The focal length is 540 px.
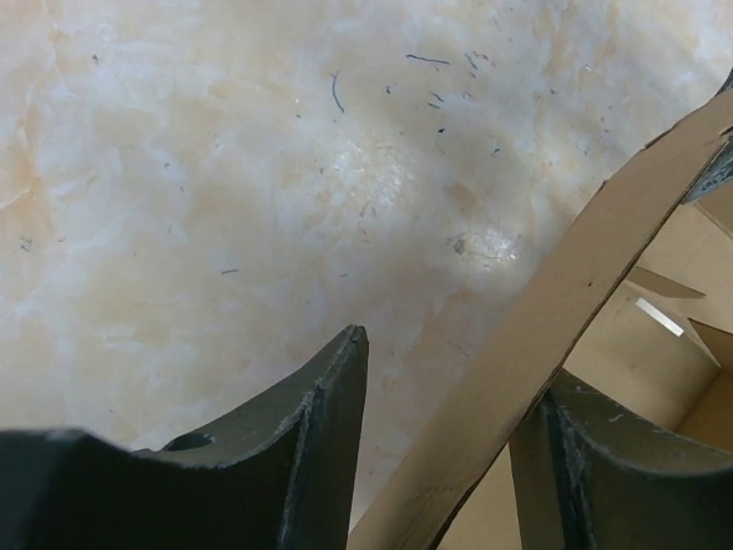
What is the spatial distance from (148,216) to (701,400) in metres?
0.323

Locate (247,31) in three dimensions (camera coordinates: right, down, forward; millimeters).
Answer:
(-57, -118, 268)

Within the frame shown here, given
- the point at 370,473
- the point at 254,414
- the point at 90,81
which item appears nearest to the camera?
the point at 254,414

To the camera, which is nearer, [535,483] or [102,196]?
[535,483]

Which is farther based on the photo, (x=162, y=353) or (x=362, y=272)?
(x=362, y=272)

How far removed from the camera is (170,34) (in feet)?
0.856

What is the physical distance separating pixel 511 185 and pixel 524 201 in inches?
0.47

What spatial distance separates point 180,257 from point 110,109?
0.072 meters

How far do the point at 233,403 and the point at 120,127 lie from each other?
0.447 ft

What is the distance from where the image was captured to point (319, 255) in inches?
10.84

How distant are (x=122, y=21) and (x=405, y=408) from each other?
22.8cm

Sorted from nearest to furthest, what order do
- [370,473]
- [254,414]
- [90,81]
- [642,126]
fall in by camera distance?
[254,414]
[90,81]
[370,473]
[642,126]

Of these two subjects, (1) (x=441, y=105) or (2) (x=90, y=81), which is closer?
(2) (x=90, y=81)

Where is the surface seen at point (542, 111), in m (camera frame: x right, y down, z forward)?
(0.103, -0.096, 0.303)

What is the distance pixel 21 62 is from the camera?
0.248m

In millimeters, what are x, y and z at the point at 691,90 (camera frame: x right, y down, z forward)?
(213, -122, 328)

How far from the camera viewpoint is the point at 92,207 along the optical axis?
25.4cm

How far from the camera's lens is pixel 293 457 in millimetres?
75

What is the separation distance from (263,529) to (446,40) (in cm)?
28.2

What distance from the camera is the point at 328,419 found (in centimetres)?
9.4

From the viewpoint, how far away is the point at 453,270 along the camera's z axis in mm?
290

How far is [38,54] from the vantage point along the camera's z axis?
0.819 feet

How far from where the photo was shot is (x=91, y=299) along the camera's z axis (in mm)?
253
